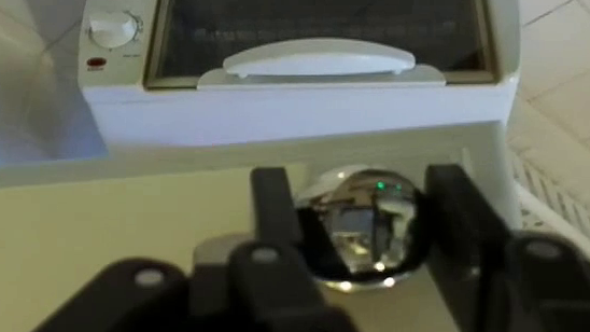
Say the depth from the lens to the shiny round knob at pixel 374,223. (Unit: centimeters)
It's 17 centimeters away.

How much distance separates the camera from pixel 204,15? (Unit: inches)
27 inches, roughly.

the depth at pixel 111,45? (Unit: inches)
About 25 inches.

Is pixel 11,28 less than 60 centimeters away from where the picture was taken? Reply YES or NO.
NO

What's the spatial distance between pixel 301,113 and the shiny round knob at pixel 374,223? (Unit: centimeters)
47 centimeters

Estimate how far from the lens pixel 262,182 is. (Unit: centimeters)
Its depth is about 16 centimeters.

